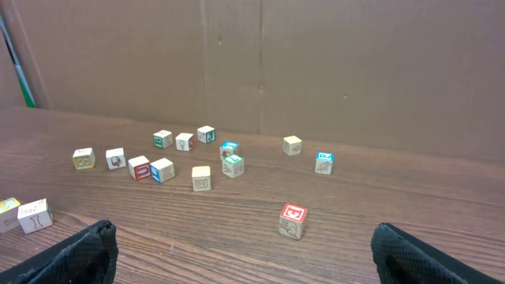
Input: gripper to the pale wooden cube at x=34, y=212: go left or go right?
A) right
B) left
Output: B
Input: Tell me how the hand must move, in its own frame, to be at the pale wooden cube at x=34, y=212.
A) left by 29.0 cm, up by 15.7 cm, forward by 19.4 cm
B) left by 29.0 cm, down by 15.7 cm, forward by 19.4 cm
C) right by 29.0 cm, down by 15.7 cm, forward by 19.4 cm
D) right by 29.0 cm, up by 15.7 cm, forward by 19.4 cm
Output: B
